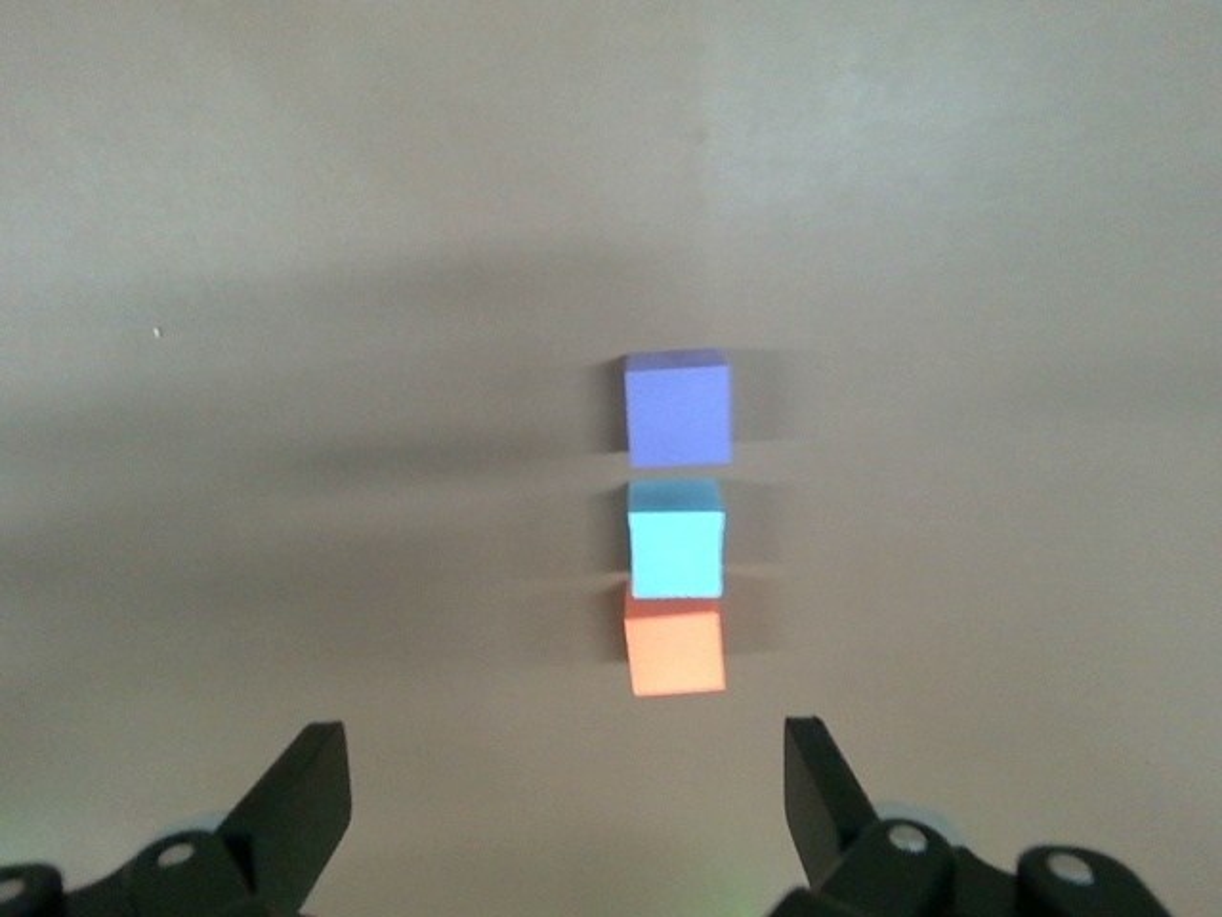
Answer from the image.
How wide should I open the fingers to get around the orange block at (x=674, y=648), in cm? Around 6.5 cm across.
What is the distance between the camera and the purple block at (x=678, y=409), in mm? Somewhere near 438 mm.
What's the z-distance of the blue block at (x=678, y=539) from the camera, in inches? The camera is 18.6 in from the blue block at (x=678, y=539).
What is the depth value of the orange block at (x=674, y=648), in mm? Somewhere near 498 mm.
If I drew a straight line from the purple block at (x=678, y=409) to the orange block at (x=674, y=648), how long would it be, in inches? It comes to 6.6 in.
